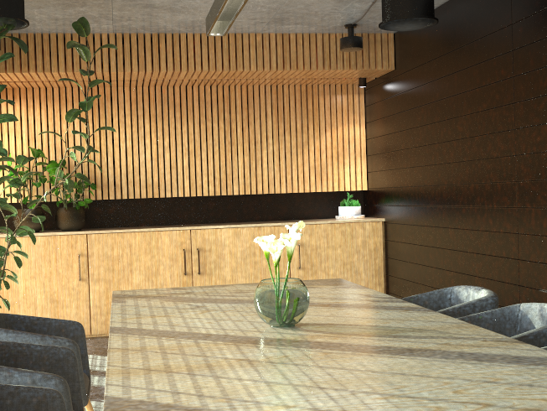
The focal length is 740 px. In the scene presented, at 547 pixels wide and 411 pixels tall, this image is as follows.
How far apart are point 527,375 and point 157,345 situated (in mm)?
1636

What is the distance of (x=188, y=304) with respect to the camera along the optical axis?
478 centimetres

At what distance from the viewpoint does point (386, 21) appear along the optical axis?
6438 millimetres

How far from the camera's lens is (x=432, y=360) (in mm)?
3018

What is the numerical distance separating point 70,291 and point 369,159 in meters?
4.22

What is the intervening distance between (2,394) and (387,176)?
6900mm

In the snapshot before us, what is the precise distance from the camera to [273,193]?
9819 mm

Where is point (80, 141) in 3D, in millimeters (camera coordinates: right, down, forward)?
(-2488, -827, 9504)

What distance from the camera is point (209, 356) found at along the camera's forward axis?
320cm

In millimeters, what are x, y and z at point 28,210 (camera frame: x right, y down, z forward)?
(-2919, 65, 8753)

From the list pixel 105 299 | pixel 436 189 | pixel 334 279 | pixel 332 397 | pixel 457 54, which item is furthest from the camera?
pixel 105 299

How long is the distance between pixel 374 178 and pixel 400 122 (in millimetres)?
1180

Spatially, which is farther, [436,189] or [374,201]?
[374,201]

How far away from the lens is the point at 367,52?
8882 millimetres

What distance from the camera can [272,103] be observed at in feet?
32.2

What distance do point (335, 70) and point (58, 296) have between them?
4.22 meters

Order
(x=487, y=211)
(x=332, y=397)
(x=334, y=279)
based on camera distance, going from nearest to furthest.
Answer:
1. (x=332, y=397)
2. (x=334, y=279)
3. (x=487, y=211)

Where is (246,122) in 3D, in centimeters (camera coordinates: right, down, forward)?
(-35, -108, 974)

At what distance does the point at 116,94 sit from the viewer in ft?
30.8

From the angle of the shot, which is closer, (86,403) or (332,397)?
(332,397)

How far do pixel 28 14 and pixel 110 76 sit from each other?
7.56ft

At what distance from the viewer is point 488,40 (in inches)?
265

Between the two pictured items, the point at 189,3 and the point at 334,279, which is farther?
the point at 189,3
